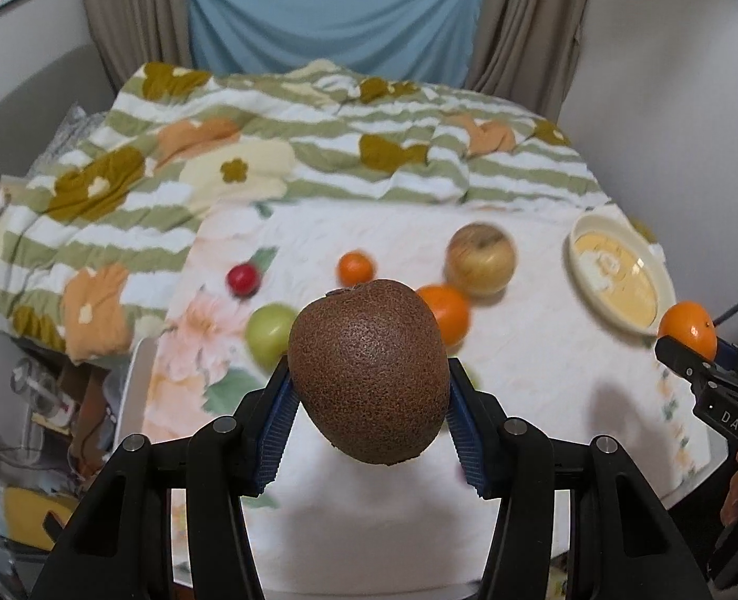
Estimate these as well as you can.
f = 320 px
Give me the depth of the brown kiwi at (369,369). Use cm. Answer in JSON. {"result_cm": 8.9}
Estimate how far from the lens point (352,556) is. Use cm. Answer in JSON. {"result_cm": 18.7}
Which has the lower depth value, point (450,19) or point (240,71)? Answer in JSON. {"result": "point (450,19)"}
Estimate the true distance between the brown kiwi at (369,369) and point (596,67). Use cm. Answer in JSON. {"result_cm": 146.7}
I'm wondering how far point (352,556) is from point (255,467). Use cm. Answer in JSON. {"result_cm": 19.8}
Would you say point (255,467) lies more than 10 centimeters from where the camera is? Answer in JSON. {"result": false}
